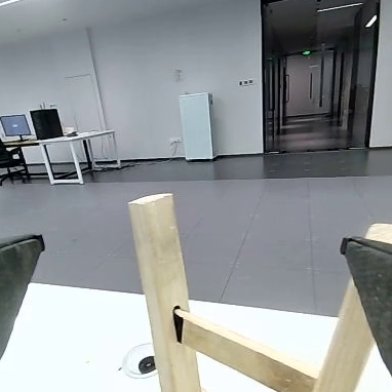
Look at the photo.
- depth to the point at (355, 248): 9 centimeters
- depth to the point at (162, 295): 22 centimeters
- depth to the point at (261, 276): 169 centimeters
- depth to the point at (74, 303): 50 centimeters
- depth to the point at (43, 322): 46 centimeters
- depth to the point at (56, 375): 36 centimeters
